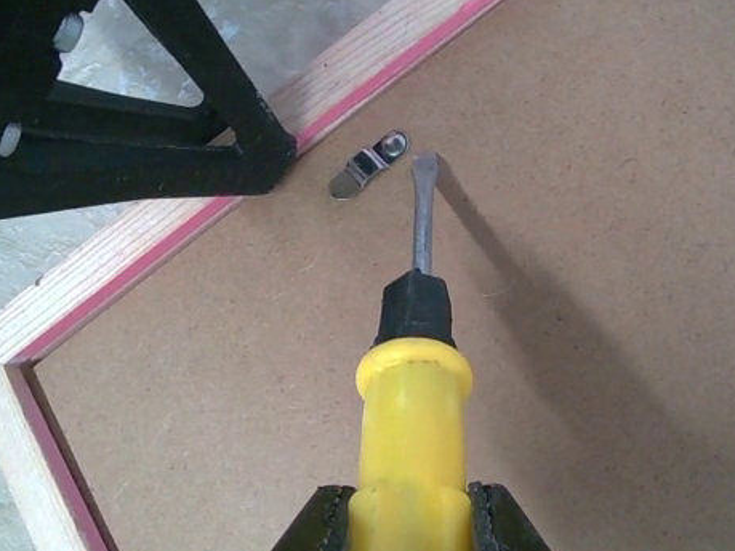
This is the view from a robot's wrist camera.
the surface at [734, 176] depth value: 135mm.
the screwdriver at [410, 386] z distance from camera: 93mm.
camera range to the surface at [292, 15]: 189mm.
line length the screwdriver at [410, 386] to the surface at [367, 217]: 73mm.
